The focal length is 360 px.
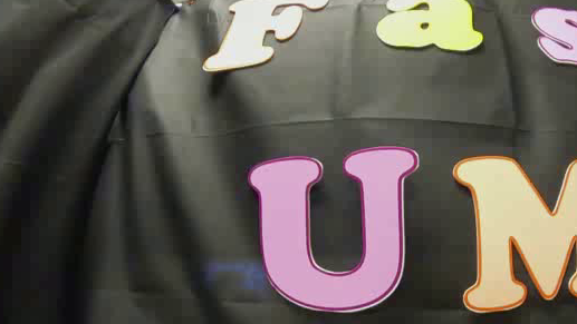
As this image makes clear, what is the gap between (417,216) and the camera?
55.6cm

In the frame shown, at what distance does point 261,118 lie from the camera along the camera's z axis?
0.727m

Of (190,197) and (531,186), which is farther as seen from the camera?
(190,197)

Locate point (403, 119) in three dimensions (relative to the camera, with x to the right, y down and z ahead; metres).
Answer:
(0.205, -0.094, 0.636)

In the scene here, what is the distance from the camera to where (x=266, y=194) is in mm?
659

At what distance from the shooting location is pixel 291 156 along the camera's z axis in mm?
670

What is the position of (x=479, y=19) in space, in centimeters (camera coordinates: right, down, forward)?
(40.1, -41.7, 70.7)

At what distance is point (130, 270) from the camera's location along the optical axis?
2.217 ft

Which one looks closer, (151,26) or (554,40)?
(554,40)

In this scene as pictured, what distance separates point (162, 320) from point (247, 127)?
467 millimetres

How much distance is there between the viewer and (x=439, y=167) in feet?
1.902

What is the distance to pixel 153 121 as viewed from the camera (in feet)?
2.591

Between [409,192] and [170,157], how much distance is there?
49.6cm

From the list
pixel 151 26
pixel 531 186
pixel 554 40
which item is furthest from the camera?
pixel 151 26

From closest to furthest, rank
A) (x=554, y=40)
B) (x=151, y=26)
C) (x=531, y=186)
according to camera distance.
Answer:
(x=531, y=186) < (x=554, y=40) < (x=151, y=26)

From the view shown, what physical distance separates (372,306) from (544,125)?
50.7 cm

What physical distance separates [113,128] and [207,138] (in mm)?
254

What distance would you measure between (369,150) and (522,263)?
0.340 meters

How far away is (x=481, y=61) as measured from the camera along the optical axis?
649 millimetres

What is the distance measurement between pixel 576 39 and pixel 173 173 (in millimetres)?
964

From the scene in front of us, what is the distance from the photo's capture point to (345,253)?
57.8 cm

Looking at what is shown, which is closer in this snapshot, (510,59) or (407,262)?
(407,262)

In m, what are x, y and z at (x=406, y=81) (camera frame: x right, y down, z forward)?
(0.219, -0.189, 0.670)
